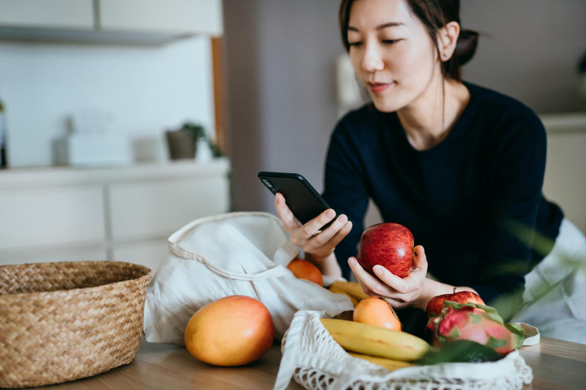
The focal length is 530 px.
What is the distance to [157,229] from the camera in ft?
8.00

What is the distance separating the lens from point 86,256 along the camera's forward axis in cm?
226

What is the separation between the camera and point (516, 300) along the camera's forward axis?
1.04 m

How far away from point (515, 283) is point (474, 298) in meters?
0.44

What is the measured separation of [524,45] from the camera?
7.84 feet

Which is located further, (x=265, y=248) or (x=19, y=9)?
(x=19, y=9)

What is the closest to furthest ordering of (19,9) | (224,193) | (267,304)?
(267,304)
(19,9)
(224,193)

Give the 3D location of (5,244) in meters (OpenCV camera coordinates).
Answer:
(-1.14, 0.20, 2.09)

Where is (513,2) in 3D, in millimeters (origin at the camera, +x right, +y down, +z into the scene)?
(1010, -887, 2412)

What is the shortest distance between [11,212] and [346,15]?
1589mm

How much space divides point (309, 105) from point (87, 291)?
3076 mm

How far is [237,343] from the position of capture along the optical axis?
0.65 meters

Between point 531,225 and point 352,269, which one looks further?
point 531,225

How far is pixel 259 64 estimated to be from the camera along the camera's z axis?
139 inches

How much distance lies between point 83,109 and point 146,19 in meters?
0.56

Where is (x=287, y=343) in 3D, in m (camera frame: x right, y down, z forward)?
(-0.01, 0.17, 0.61)

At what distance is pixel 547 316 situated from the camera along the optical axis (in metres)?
1.22

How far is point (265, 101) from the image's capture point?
3576 mm

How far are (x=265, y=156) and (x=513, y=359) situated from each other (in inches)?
122

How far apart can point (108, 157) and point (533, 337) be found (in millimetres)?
2184

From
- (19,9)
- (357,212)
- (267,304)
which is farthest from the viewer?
(19,9)

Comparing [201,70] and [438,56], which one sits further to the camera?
[201,70]

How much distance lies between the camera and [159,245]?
8.01 ft
